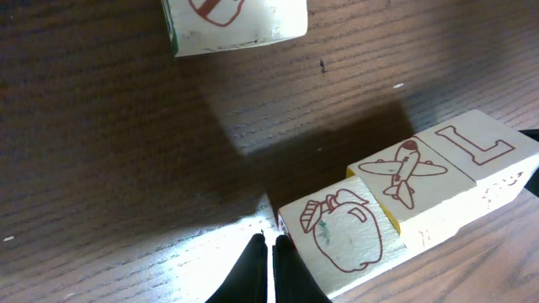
- How wide is the red drawing at pixel column 326, row 215, for grasping purposes in inches? Just the number.
= 0.8
- What is the depth value of the red drawing at pixel column 326, row 215 in inches? Just the number.
= 3.4
